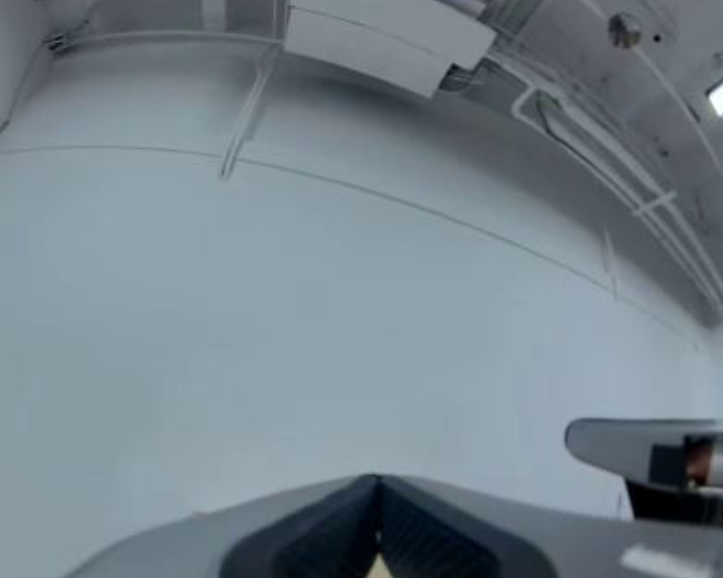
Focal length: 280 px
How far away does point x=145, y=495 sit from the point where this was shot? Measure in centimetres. Approximately 54.7 centimetres.
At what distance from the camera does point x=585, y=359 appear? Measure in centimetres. I'd say 128.4 centimetres.
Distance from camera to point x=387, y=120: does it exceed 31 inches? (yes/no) Yes.
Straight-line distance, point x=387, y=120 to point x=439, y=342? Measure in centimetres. Best guess: 121.4 centimetres.
